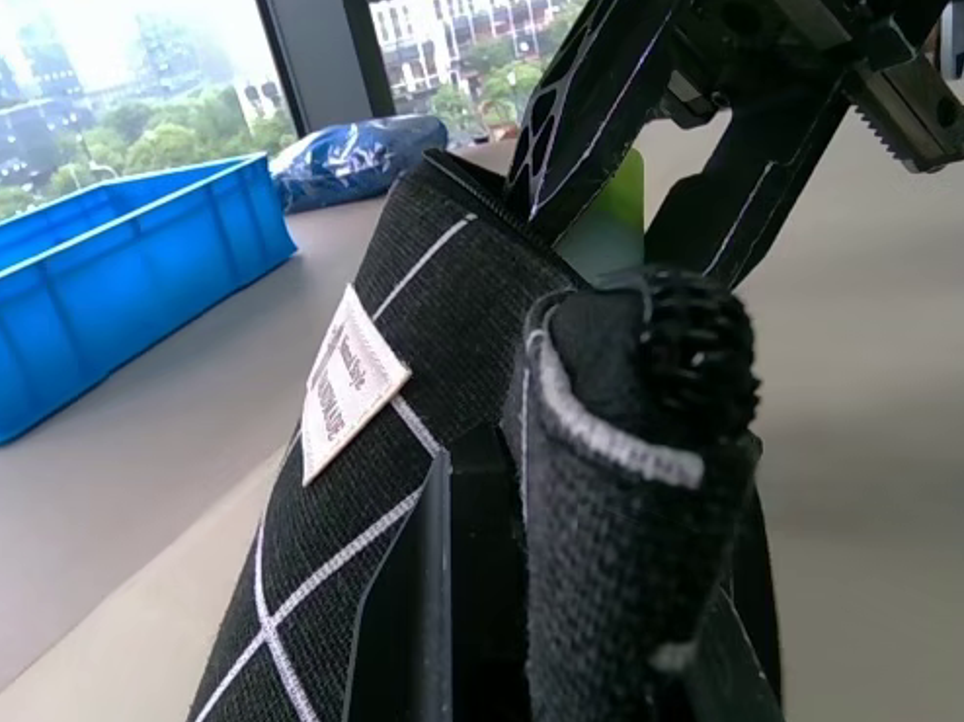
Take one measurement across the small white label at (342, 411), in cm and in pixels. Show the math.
Actual size ≈ 2.8 cm
Edges: (313, 478), (378, 332)
Apparent size = √((378 − 313)² + (478 − 332)²) = 160 px
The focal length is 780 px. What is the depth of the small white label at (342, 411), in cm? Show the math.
Distance from the camera = focal length × actual size / apparent size = 780 × 2.8 / 160 = 13.7 cm
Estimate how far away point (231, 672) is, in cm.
12.0
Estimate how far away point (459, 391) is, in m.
0.118
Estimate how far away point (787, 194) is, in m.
0.152
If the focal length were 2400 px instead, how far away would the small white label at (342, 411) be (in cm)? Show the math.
Distance from the camera = focal length × actual size / apparent size = 2400 × 2.8 / 160 = 42.0 cm
